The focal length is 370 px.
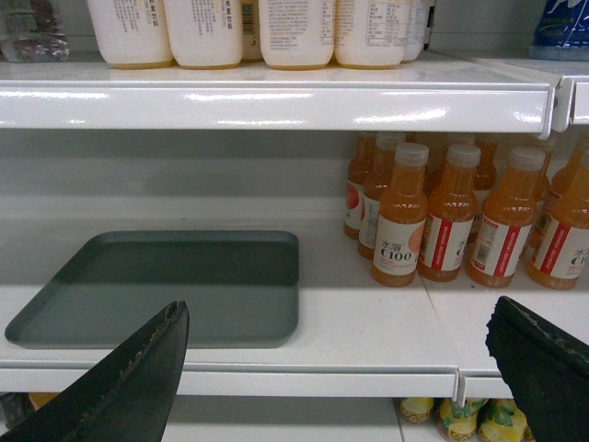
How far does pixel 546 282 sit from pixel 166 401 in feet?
1.903

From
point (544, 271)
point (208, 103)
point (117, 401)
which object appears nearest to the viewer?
point (117, 401)

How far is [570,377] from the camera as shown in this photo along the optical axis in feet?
0.240

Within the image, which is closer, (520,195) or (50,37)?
(50,37)

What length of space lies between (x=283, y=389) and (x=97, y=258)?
14.76 inches

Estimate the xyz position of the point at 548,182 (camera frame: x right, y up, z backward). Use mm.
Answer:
(373, 69, -556)

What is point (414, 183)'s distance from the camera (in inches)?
18.19

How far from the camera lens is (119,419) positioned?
0.219 ft

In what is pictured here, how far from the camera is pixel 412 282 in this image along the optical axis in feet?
1.736

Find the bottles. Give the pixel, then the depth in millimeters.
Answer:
(450, 217), 485 millimeters

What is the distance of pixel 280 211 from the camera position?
0.668m

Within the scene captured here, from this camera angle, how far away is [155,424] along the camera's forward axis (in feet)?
0.267

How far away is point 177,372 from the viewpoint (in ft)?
0.300

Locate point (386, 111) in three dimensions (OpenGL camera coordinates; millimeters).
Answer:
(61, 84, -265)

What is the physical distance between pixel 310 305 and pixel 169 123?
0.307 m

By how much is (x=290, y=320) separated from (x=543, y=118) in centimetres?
33.1

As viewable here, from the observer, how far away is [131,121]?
259mm

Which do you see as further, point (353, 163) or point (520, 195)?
point (353, 163)
